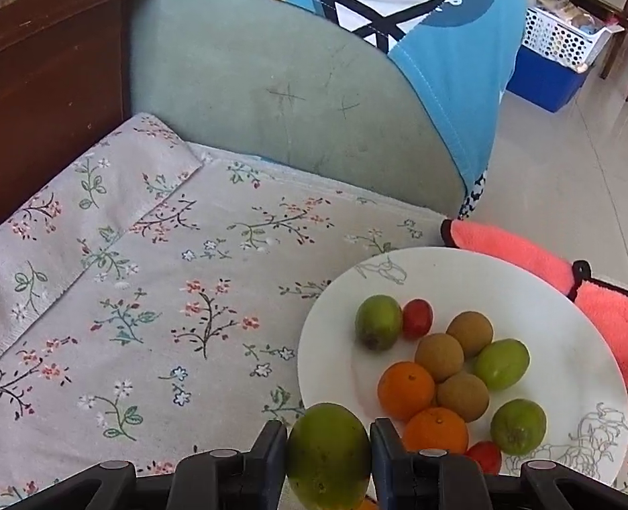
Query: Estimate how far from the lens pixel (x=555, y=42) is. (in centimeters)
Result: About 145.8 cm
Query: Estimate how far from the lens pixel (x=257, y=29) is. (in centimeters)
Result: About 37.0 cm
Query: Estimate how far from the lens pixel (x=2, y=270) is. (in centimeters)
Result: About 26.3 cm
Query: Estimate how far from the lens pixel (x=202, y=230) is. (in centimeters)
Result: About 36.3 cm
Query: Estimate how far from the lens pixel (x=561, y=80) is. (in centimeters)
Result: About 153.3 cm
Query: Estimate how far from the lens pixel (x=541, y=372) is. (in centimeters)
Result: About 28.7 cm
